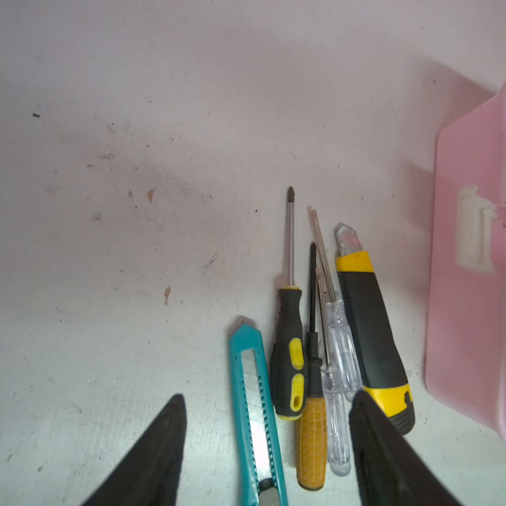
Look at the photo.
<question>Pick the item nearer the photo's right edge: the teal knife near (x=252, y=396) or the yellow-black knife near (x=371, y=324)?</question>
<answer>the yellow-black knife</answer>
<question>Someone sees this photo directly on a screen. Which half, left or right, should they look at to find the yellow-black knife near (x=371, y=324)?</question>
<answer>right</answer>
